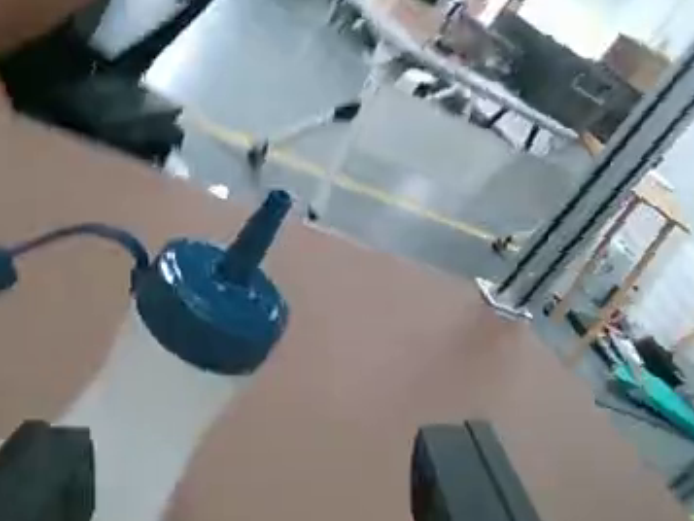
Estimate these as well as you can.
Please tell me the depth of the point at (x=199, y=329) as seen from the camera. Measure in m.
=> 0.241 m
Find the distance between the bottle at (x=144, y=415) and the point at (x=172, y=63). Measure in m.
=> 3.099 m
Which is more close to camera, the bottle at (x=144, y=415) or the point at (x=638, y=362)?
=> The bottle at (x=144, y=415)
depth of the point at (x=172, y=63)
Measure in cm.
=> 314.4 cm
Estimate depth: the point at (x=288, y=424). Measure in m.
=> 0.488 m
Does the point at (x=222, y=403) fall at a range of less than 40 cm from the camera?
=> Yes
